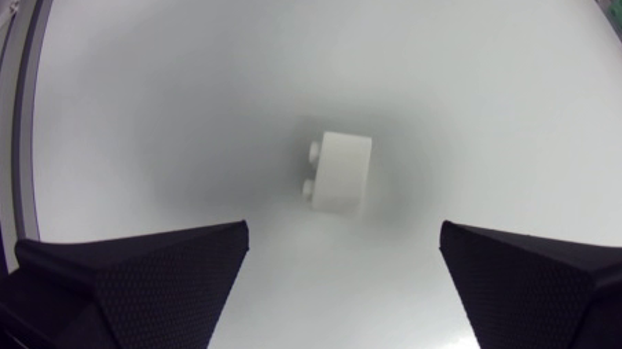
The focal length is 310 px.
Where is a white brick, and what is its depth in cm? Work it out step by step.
Location: (340, 173)
Edges: (331, 212), (342, 133)
Size in pixels = √((342 − 331)² + (212 − 133)²) = 80 px
Real size ≈ 3.1 cm
Distance = focal length × real size ÷ size in pixels = 310 × 3.1 ÷ 80 = 12.0 cm
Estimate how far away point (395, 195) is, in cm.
14.7
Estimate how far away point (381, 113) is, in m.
0.16
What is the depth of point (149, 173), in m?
0.15
